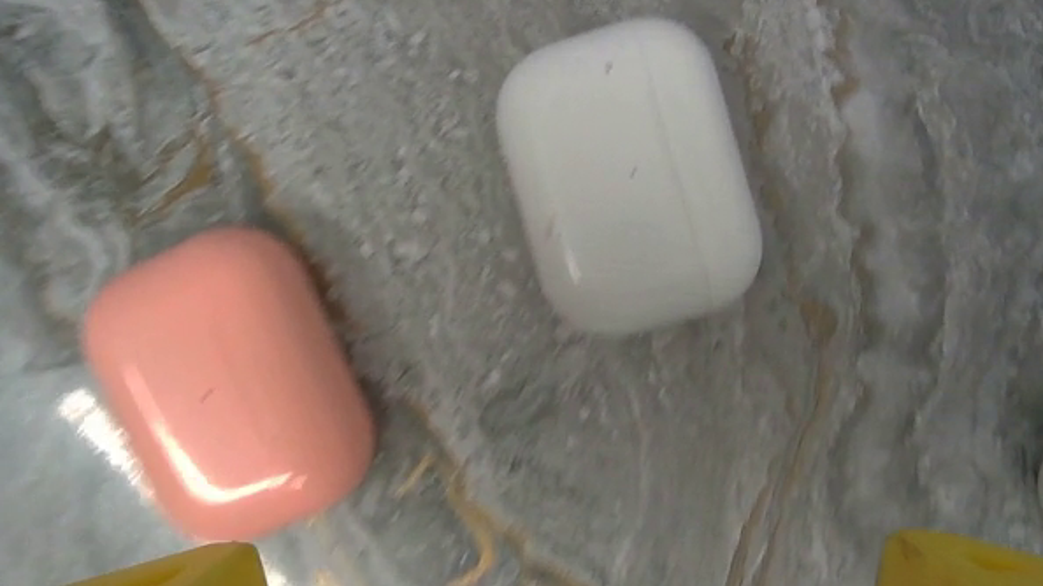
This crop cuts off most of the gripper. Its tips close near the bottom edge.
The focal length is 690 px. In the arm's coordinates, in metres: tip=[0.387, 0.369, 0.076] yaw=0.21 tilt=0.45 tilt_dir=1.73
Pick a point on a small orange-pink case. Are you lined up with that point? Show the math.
Small orange-pink case: pixel (216, 360)
Spot straight below the gripper: (563, 474)
Offset right in the image ≈ -0.065 m
Offset up in the image ≈ 0.027 m
Image right, in the arm's axes = (cos(yaw), sin(yaw)) = (cos(0.21), sin(0.21)) = (0.978, 0.208)
Image up, in the arm's axes = (-sin(yaw), cos(yaw)) = (-0.208, 0.978)
Move = offset right × image right + offset up × image up = -0.065 × (0.978, 0.208) + 0.027 × (-0.208, 0.978) = (-0.069, 0.013) m
Target = tip + move = (0.387, 0.369) + (-0.069, 0.013) = (0.318, 0.382) m
Length of the move = √((-0.069)² + 0.013²) = 0.070 m
Lined up (within 0.02 m)? 0.070 ≥ 0.02, so no
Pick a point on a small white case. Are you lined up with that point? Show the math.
Small white case: pixel (618, 142)
Spot straight below the gripper: (563, 474)
Offset right in the image ≈ 0.011 m
Offset up in the image ≈ 0.066 m
Image right, in the arm's axes = (cos(yaw), sin(yaw)) = (cos(0.21), sin(0.21)) = (0.978, 0.208)
Image up, in the arm's axes = (-sin(yaw), cos(yaw)) = (-0.208, 0.978)
Move = offset right × image right + offset up × image up = 0.011 × (0.978, 0.208) + 0.066 × (-0.208, 0.978) = (-0.003, 0.067) m
Target = tip + move = (0.387, 0.369) + (-0.003, 0.067) = (0.384, 0.436) m
Length of the move = √((-0.003)² + 0.067²) = 0.067 m
Lined up (within 0.02 m)? 0.067 ≥ 0.02, so no
